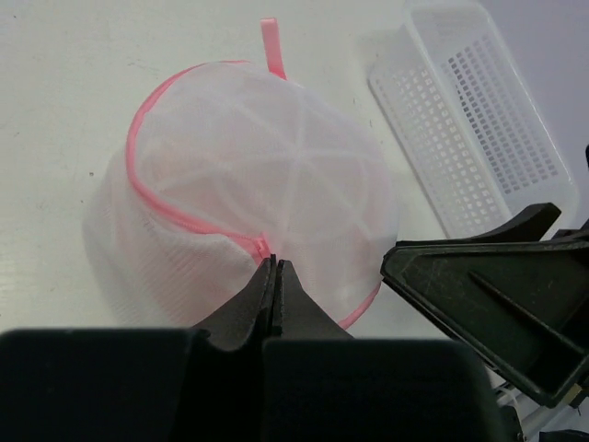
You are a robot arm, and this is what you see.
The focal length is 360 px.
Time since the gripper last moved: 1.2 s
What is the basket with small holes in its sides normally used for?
It is normally used for storing or carrying things.
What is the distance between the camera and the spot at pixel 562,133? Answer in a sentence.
That's 569 mm.
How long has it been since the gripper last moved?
1.2 s
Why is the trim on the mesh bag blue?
The trim on the mesh bag is pink, not blue.
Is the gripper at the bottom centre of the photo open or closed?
It looks closed, with its fingertips together.
